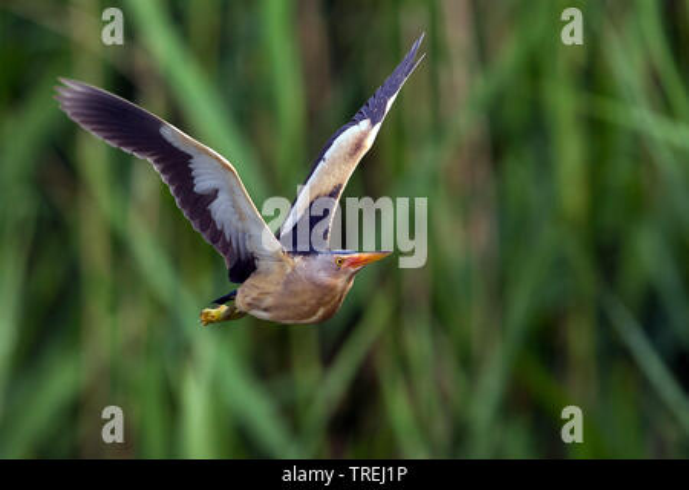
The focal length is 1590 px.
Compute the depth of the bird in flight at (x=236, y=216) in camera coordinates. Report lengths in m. roughly 1.38 m
